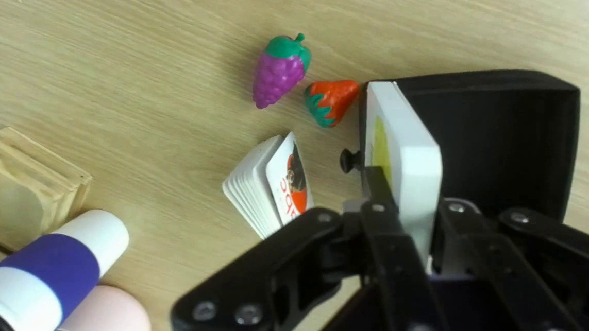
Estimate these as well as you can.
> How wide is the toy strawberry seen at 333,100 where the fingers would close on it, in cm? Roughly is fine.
approximately 4 centimeters
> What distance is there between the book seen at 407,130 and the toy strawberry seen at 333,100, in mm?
approximately 196 millimeters
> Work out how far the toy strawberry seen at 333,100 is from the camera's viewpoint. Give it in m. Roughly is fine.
approximately 0.34 meters
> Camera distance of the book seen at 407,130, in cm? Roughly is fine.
approximately 15 centimeters
